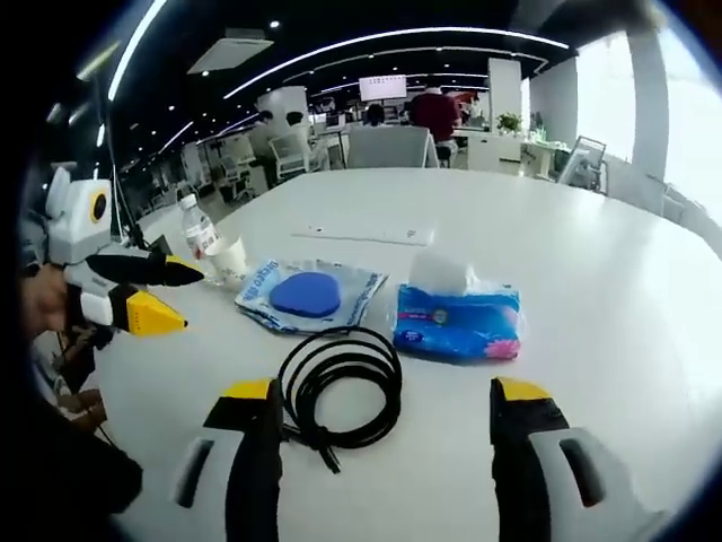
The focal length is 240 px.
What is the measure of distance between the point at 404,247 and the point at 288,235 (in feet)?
0.913

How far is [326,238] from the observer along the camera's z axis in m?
0.479

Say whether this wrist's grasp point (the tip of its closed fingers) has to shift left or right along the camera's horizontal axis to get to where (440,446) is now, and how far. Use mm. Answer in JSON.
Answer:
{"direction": "right", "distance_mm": 40}

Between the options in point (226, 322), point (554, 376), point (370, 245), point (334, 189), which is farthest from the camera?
point (334, 189)

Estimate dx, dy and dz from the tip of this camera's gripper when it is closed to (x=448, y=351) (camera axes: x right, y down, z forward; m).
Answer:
(0.057, 0.021, 0.098)

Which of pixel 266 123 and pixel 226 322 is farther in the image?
pixel 266 123

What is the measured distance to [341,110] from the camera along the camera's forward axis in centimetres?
309.4

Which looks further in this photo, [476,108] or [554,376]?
[476,108]

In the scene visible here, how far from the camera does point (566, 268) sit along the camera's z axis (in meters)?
0.323

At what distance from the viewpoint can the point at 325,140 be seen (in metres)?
3.457

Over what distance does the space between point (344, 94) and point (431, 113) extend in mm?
1737

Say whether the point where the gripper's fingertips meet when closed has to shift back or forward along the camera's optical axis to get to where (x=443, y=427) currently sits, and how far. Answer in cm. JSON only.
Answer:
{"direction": "forward", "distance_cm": 4.9}

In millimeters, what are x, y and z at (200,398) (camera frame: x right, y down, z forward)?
(-222, 150, 204)

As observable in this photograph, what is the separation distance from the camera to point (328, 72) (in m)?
3.855

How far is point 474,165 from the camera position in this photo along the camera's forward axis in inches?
103.15

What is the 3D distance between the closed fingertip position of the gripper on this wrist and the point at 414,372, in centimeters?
11.1

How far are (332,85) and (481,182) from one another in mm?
5362

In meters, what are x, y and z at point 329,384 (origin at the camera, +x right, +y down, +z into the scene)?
(-0.052, 0.111, 0.225)

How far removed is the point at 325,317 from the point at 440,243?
242mm

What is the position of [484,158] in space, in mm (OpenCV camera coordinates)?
(1301, -1467, 2548)

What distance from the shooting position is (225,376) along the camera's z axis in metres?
0.233

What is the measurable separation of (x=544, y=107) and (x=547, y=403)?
5088 millimetres

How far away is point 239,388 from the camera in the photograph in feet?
0.284

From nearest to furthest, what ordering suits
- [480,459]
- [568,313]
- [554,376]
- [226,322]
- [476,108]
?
[480,459] → [554,376] → [568,313] → [226,322] → [476,108]

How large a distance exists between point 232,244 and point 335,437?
350 mm

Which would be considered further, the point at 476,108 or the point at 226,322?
the point at 476,108

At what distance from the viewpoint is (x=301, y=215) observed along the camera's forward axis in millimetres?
613
